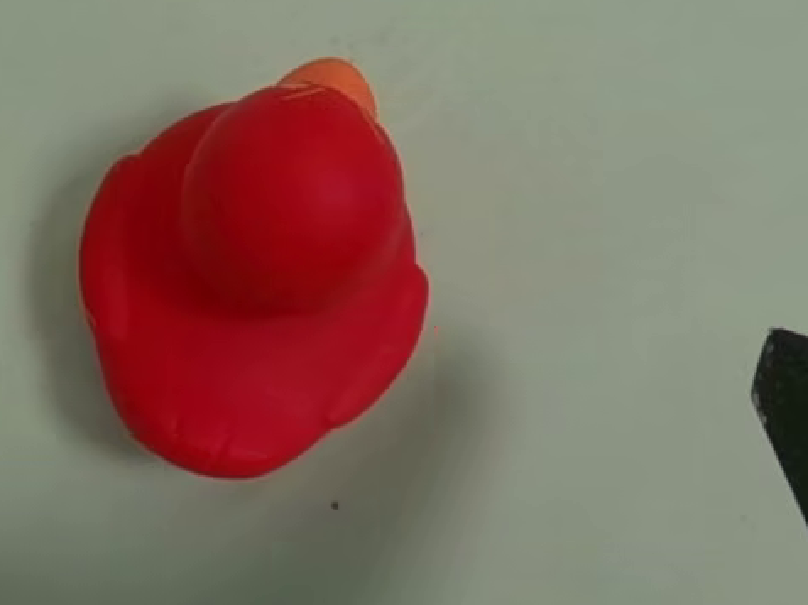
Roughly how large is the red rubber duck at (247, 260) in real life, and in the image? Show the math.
True size ≈ 4.5 cm
Opposite edges: (185, 116), (323, 434)
Size in the image = √((323 − 185)² + (434 − 116)²) = 347 px
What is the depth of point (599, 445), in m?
0.168
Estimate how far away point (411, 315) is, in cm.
14.7
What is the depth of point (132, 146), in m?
0.159
